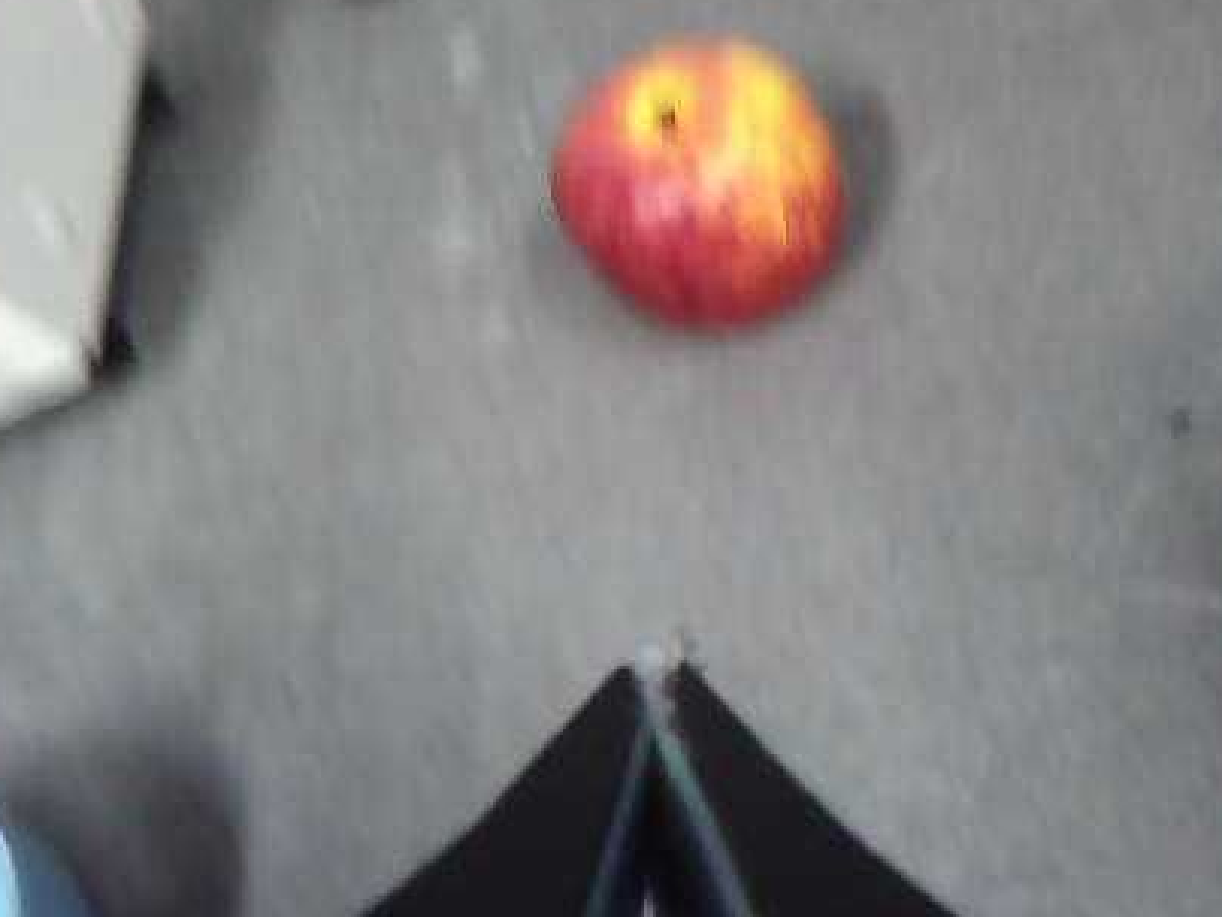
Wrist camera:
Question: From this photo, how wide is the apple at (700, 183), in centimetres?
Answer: 7.4

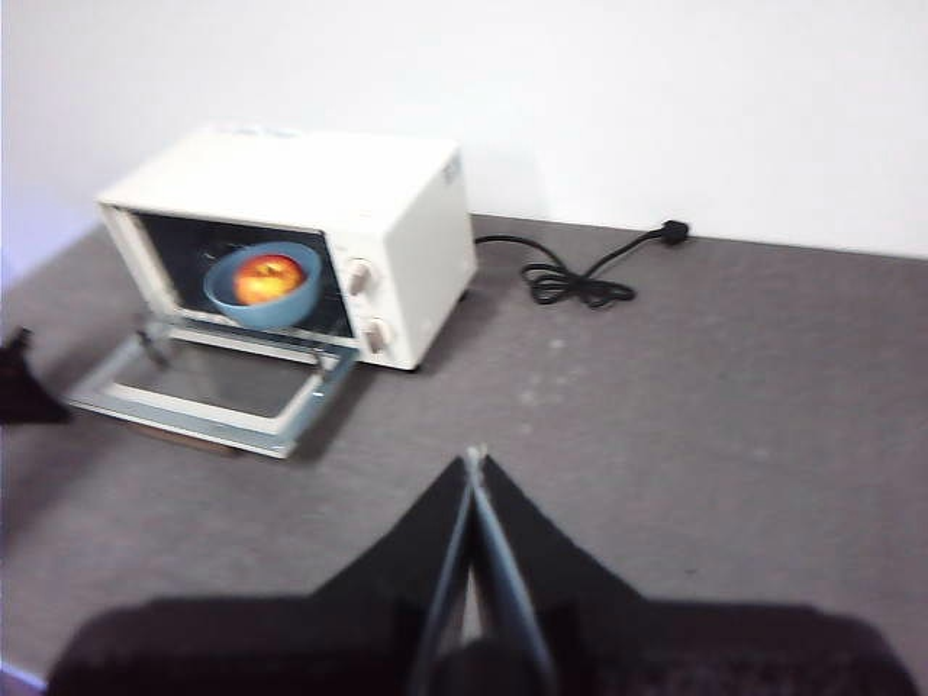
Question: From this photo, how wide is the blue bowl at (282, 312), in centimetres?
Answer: 12.6

